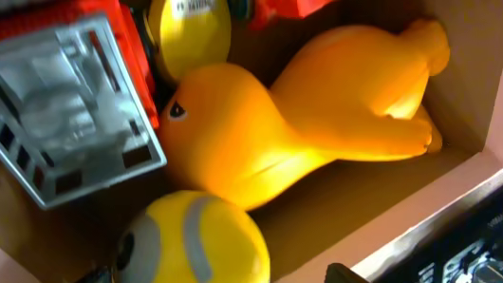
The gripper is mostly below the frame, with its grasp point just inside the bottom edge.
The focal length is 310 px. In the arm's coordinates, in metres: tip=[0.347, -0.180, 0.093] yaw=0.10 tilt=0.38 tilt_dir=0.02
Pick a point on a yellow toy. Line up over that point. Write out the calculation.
Yellow toy: at (193, 274)
Going straight down, the gripper lands at: (218, 279)
Gap right in the image ~ -0.007 m
Gap up in the image ~ 0.001 m
Image right, in the arm's axes = (cos(yaw), sin(yaw)) = (cos(0.10), sin(0.10)) = (0.995, 0.100)
Image up, in the arm's axes = (-sin(yaw), cos(yaw)) = (-0.100, 0.995)
Move = gap right * image right + gap up * image up = -0.007 * (0.995, 0.100) + 0.001 * (-0.100, 0.995) = (-0.007, 0.000) m
Target = tip + move = (0.347, -0.180) + (-0.007, 0.000) = (0.340, -0.180) m
Distance to move = sqrt((-0.007)**2 + 0.000**2) = 0.007 m
Lined up before moving (within 0.02 m)? 0.007 < 0.02, so yes
